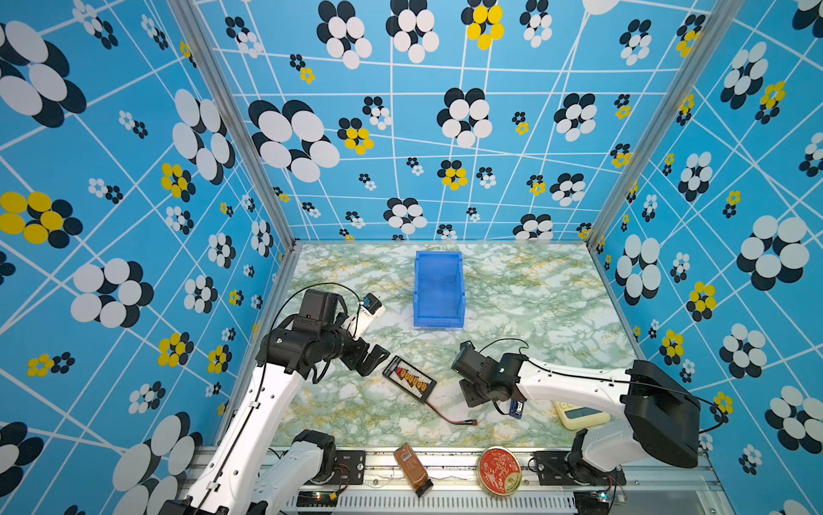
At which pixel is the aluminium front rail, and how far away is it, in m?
(457, 488), 0.737 m
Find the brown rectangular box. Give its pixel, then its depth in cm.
(411, 468), 71.5 cm
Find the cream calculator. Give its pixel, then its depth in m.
(572, 416), 0.801 m
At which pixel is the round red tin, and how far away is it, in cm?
(499, 471), 71.4 cm
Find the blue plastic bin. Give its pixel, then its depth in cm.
(439, 286), 109.5 cm
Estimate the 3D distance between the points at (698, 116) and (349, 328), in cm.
99.3
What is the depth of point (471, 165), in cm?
101.5
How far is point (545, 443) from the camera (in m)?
0.788
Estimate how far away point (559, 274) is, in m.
1.126
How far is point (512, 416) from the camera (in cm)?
82.3
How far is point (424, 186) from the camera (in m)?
1.089
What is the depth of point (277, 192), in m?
1.093
